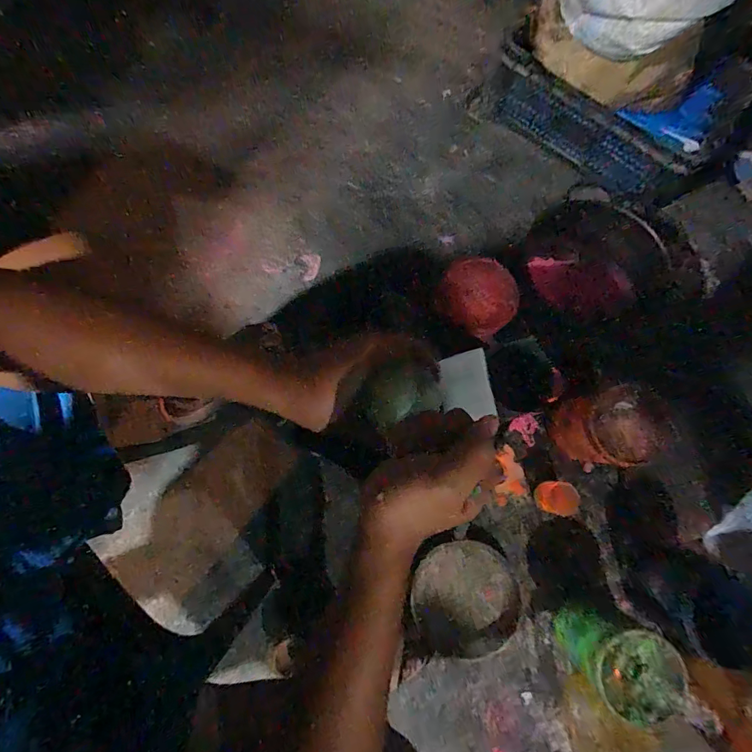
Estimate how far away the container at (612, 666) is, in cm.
68.4
